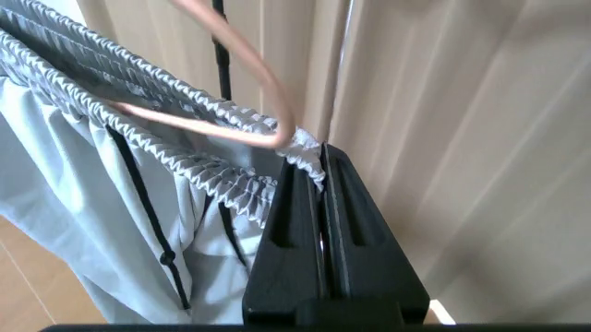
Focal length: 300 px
* **the surface at (557, 44) z distance from camera:** 41.7 cm
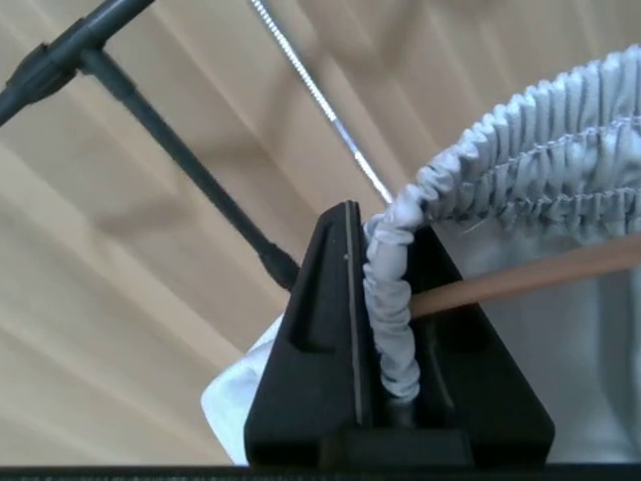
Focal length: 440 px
* **the surface at (383, 24) z distance from camera:** 57.2 cm
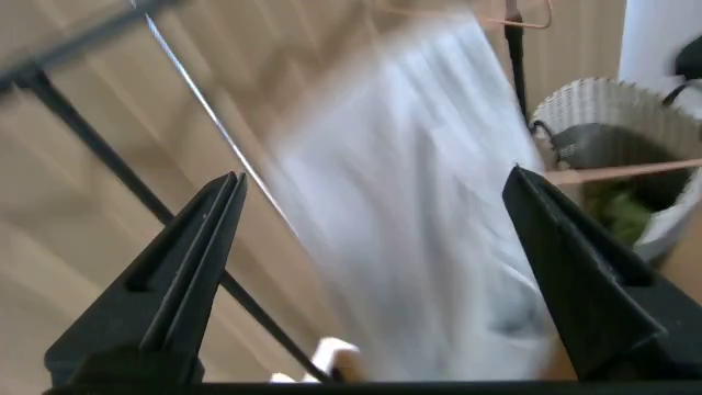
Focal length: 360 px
* **the surface at (225, 66) z distance from camera:** 65.0 cm
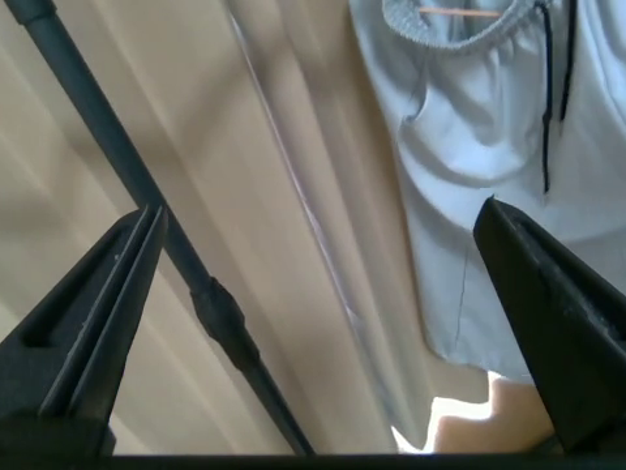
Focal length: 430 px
* **the surface at (18, 286) z distance from camera:** 44.4 cm
